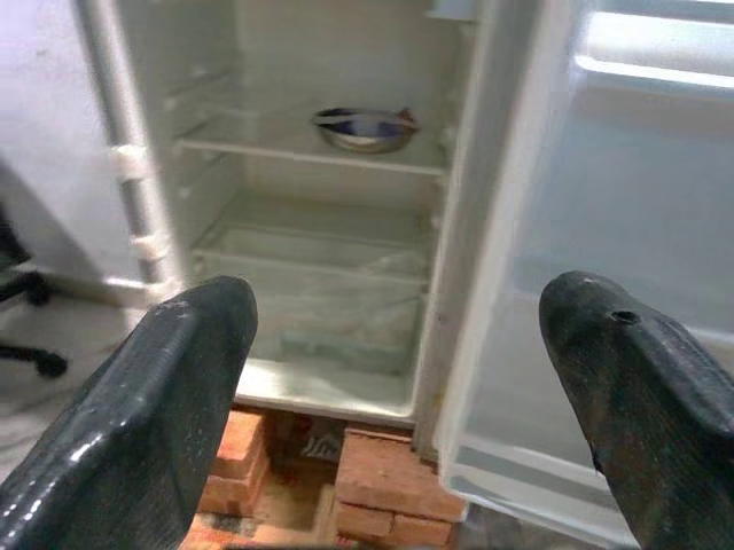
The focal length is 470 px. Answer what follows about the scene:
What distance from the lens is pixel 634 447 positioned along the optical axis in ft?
0.229

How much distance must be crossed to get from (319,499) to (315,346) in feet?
1.013

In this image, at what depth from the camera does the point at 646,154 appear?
1.191 feet

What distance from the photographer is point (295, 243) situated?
2.739ft

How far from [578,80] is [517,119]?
8.9cm

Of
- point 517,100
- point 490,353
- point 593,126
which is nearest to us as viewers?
point 593,126

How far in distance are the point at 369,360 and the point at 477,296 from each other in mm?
371

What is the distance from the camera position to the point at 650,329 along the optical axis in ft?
0.233

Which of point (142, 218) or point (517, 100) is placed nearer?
point (517, 100)

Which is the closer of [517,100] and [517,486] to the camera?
[517,100]

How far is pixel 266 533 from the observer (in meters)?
0.834

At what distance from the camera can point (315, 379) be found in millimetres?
824

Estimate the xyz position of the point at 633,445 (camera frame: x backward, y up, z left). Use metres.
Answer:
(-0.070, -0.026, -0.040)

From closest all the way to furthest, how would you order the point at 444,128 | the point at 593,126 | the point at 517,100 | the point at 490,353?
the point at 593,126, the point at 517,100, the point at 490,353, the point at 444,128

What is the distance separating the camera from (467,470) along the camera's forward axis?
1.960ft

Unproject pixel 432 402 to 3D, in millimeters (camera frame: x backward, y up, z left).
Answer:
(-666, -182, -89)

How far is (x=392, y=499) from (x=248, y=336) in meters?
0.728

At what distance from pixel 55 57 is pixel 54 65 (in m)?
0.017

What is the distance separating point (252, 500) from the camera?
32.82 inches

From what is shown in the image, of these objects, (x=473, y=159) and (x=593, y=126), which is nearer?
(x=593, y=126)

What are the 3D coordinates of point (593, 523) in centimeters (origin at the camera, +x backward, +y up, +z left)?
(-56.5, -30.3, -27.3)

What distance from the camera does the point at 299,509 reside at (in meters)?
0.871
